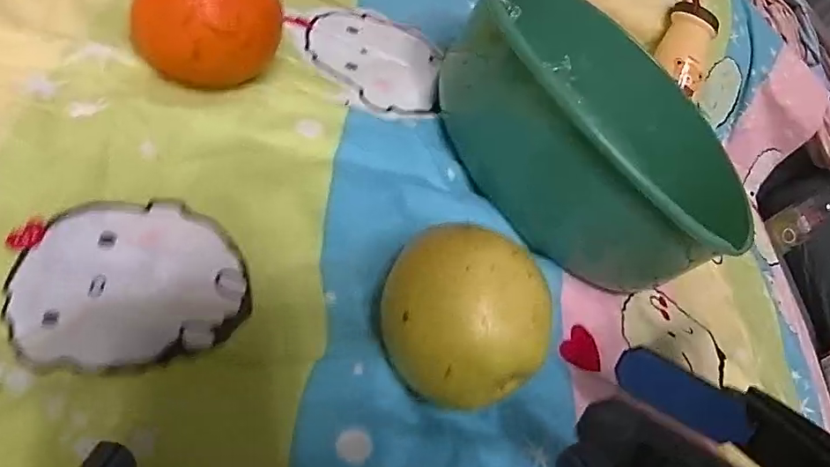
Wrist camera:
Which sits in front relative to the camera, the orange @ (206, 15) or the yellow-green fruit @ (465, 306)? the yellow-green fruit
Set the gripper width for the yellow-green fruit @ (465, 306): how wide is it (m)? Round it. 0.05 m
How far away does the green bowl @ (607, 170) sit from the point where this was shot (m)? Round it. 0.19 m
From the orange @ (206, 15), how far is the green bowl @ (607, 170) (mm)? 165 mm
